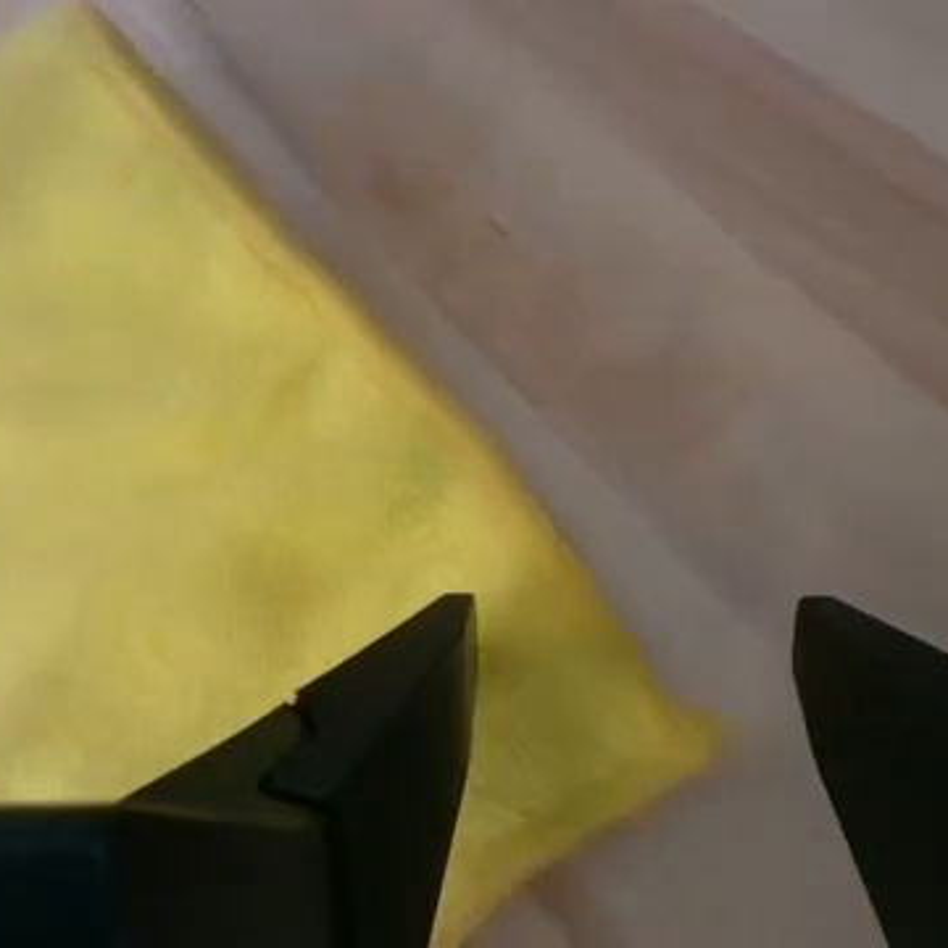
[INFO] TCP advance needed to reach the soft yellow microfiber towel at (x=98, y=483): 0.041 m.
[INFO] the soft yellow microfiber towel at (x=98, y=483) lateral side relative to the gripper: Left.
